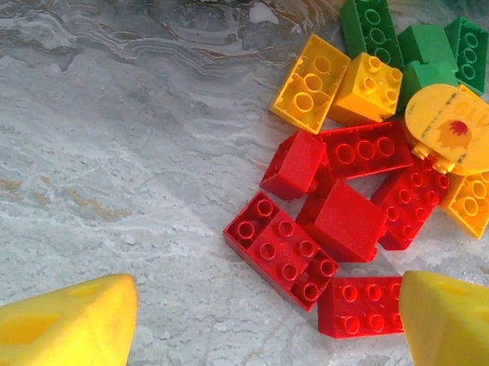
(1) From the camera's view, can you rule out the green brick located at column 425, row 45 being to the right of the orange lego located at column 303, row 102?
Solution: no
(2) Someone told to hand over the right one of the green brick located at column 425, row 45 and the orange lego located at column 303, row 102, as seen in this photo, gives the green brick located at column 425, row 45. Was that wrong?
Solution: no
